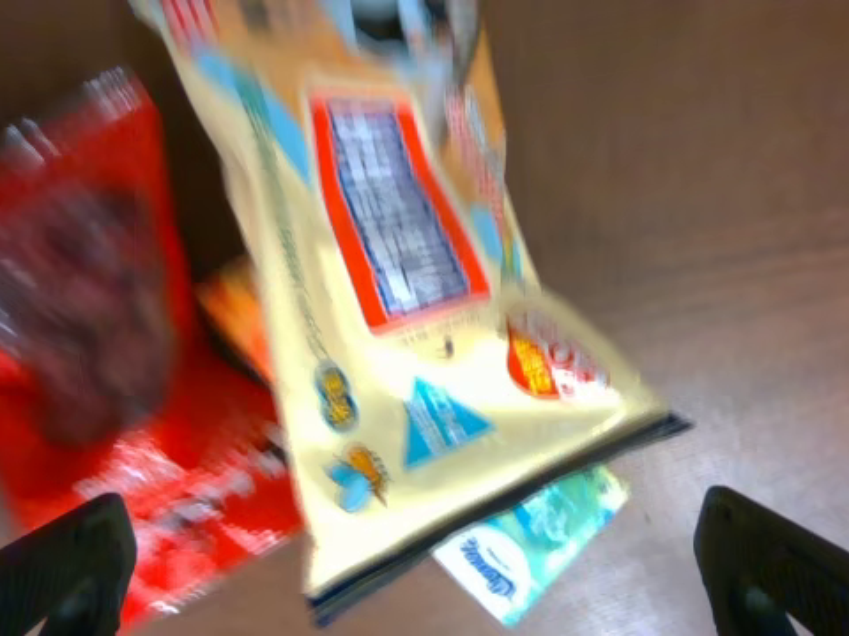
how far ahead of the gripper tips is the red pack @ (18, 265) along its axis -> roughly 3.6in
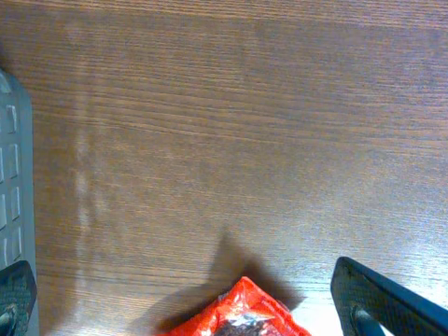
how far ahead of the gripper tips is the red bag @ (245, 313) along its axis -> roughly 4.7in
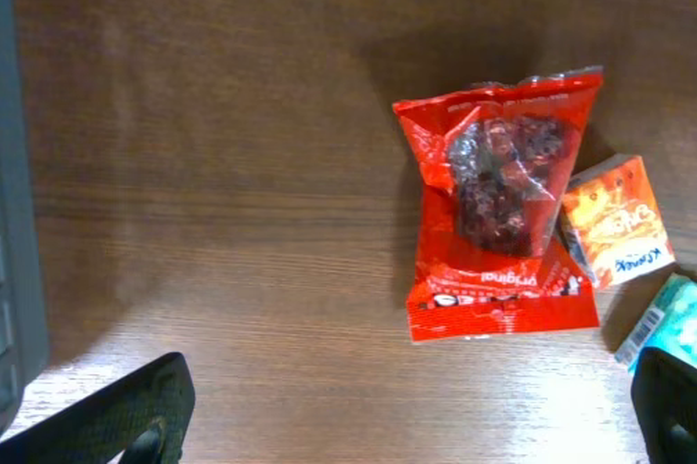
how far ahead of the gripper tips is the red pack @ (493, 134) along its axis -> roughly 6.4in
